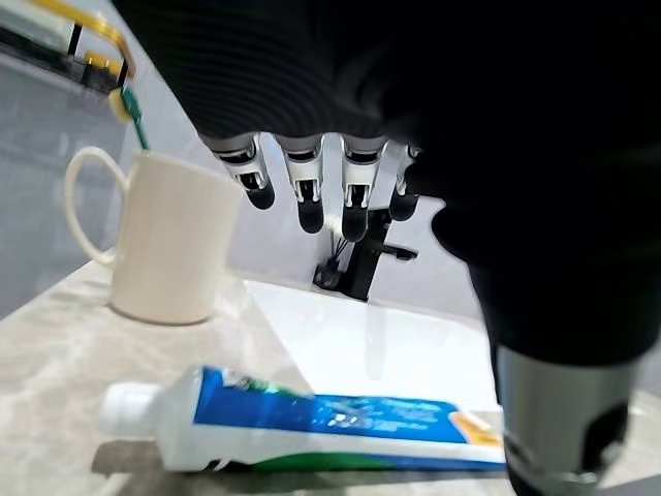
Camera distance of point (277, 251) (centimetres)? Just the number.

60.4

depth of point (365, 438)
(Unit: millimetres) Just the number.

174

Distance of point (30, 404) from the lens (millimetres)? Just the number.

159

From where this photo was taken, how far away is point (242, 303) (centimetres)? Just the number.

40.8

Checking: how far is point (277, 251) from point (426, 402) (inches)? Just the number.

17.0

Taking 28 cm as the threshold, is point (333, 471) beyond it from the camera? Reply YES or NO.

NO

